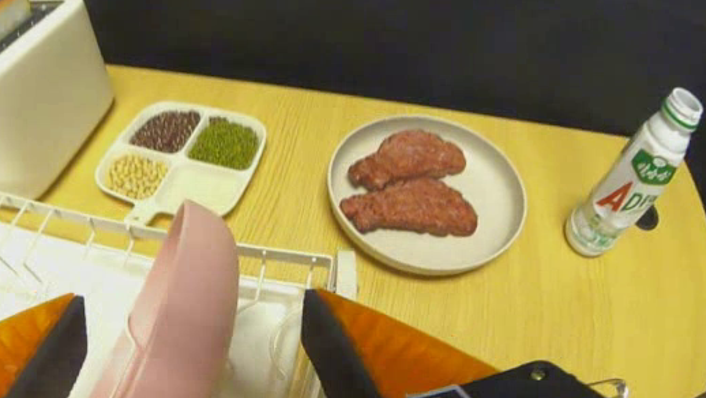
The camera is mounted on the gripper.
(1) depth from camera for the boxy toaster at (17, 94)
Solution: ~30.6 cm
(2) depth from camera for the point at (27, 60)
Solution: ~31.0 cm
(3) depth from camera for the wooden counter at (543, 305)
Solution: ~39.4 cm
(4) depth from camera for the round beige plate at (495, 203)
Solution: ~46.6 cm
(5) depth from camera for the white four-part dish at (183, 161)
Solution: ~44.0 cm
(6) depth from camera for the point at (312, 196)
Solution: ~45.2 cm
